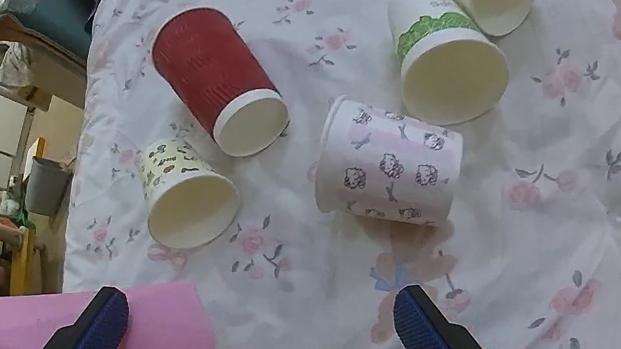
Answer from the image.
Suppose someone mistakenly exchanged the positions of the red cup at pixel x=200, y=52 and the pink-print paper cup at pixel x=386, y=165. Would the red cup at pixel x=200, y=52 end up on the left or right of the pink-print paper cup at pixel x=386, y=165 from this camera's view?
Right

Picture this frame reflected across its vertical center line. On which side of the red cup at pixel x=200, y=52, left or right, does the pink-print paper cup at pixel x=386, y=165 land?
Left

Compared with the pink-print paper cup at pixel x=386, y=165, does the red cup at pixel x=200, y=52 need the focus ring turned more toward infinity?
Yes

If you pan a magnifier downward starting at the photo's top edge, which of the pink-print paper cup at pixel x=386, y=165 or the red cup at pixel x=200, y=52 does it pass over first?
The red cup

